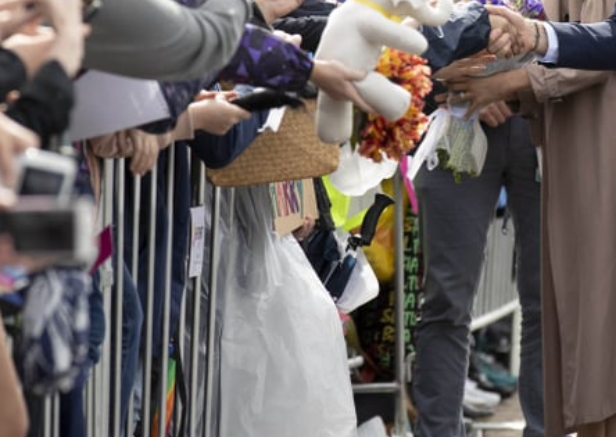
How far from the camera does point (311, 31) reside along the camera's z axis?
255 inches

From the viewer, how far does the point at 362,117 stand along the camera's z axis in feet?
21.8

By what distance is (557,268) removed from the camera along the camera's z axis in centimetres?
764

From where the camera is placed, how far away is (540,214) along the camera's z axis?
8.07 meters

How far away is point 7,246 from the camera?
3466 mm

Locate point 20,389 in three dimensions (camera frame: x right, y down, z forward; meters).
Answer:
(-0.52, 0.31, 4.13)

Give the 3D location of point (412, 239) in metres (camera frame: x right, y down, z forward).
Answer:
(0.42, 0.08, 8.89)

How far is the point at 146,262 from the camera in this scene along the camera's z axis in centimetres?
564

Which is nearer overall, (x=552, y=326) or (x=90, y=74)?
(x=90, y=74)

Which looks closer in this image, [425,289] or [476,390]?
[425,289]

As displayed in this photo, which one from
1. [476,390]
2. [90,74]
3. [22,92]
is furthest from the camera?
[476,390]

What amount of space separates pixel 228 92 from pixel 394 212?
2.81 meters

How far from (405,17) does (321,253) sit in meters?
1.29

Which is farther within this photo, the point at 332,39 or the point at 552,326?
the point at 552,326

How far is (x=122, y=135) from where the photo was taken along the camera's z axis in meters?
5.17

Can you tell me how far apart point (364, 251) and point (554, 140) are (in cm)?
129

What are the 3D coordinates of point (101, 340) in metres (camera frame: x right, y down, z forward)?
(-0.46, 0.27, 5.04)

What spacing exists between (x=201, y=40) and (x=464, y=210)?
11.3 feet

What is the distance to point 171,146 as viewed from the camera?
18.8ft

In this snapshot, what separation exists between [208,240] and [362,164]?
1076mm

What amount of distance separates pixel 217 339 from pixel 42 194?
2.49 metres

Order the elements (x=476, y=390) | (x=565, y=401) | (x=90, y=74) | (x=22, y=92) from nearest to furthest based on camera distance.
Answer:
(x=22, y=92), (x=90, y=74), (x=565, y=401), (x=476, y=390)

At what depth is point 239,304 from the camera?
6.27 metres
